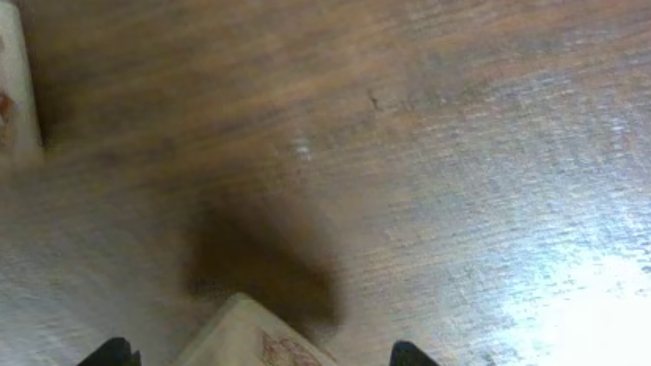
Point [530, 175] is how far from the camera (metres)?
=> Roughly 0.112m.
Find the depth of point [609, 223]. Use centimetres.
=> Roughly 11.5cm.
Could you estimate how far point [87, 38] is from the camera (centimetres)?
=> Roughly 9.7cm.
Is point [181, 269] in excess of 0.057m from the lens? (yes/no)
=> Yes.
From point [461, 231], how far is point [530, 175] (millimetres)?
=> Roughly 18mm.
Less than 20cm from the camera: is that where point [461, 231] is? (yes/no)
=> Yes.
